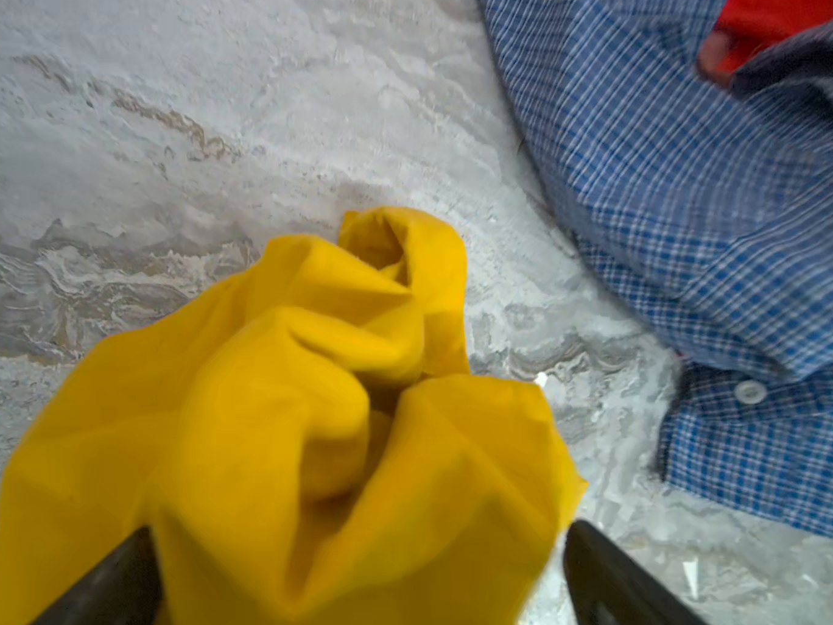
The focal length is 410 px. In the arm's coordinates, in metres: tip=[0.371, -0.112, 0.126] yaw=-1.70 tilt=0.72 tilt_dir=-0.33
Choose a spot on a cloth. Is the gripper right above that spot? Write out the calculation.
Cloth: pixel (759, 209)
Going straight down, the gripper lands at: (317, 480)
Gap right in the picture ≈ 0.202 m
Gap up in the picture ≈ 0.117 m
Picture right, in the arm's axes = (cos(yaw), sin(yaw)) = (cos(-1.70), sin(-1.70)) = (-0.129, -0.992)
Picture up, in the arm's axes = (-sin(yaw), cos(yaw)) = (0.992, -0.129)
Move = gap right × picture right + gap up × picture up = 0.202 × (-0.129, -0.992) + 0.117 × (0.992, -0.129) = (0.090, -0.215) m
Target = tip + move = (0.371, -0.112) + (0.090, -0.215) = (0.461, -0.327) m
Length of the move = √(0.090² + (-0.215)²) = 0.233 m
Lined up (within 0.02 m)? 0.233 ≥ 0.02, so no
